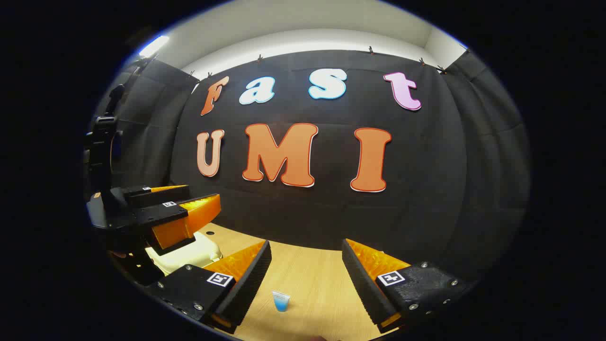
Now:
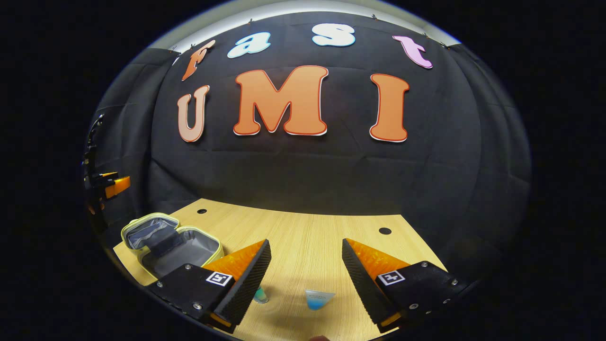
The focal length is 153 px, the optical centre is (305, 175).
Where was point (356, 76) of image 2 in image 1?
[342, 130]
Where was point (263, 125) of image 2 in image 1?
[265, 175]
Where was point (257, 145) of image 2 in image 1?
[260, 189]
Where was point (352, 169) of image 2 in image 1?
[335, 214]
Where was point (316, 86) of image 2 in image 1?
[307, 144]
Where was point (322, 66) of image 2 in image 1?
[314, 124]
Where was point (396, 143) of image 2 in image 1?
[376, 193]
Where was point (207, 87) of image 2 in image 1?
[222, 131]
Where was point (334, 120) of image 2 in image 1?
[321, 173]
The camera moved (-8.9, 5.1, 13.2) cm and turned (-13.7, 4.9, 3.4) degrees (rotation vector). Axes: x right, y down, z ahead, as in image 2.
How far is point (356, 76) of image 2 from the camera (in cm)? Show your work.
Match in image 1: (342, 130)
Lens distortion: too large to triangulate
Depth ~ 39.6 cm
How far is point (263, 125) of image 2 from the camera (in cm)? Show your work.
Match in image 1: (265, 175)
Lens distortion: too large to triangulate
Depth ~ 50.5 cm
